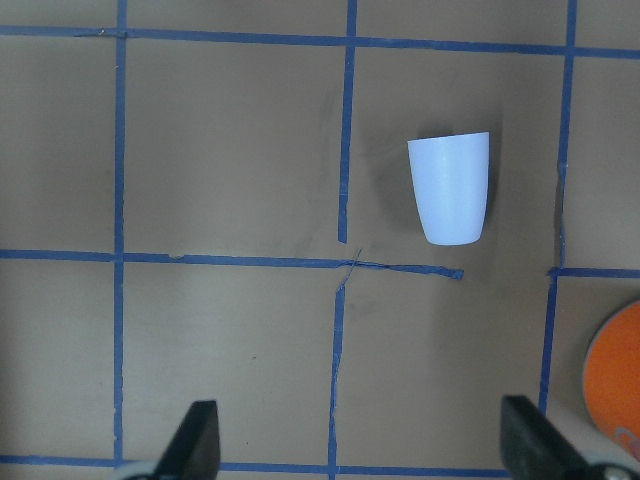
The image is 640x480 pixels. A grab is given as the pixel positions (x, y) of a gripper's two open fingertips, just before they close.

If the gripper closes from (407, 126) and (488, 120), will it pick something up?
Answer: No

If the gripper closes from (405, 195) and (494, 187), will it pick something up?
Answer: Yes

